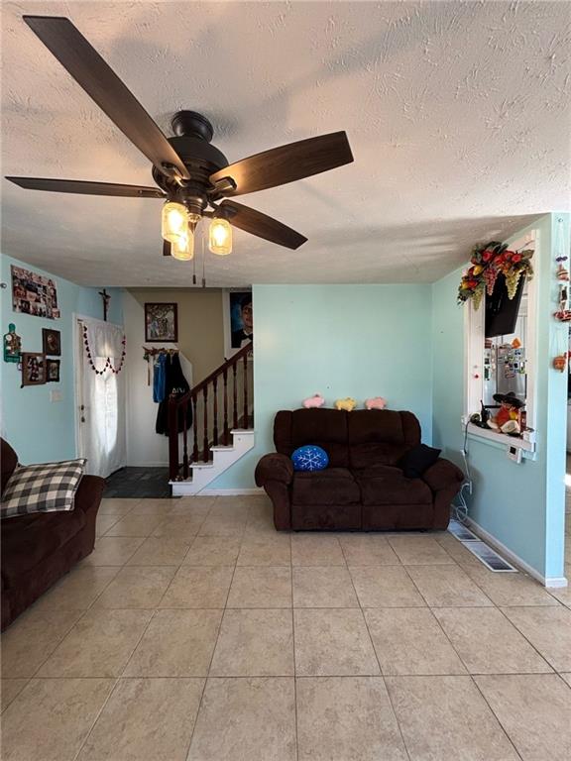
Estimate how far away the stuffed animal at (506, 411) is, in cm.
253.1
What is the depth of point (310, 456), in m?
3.202
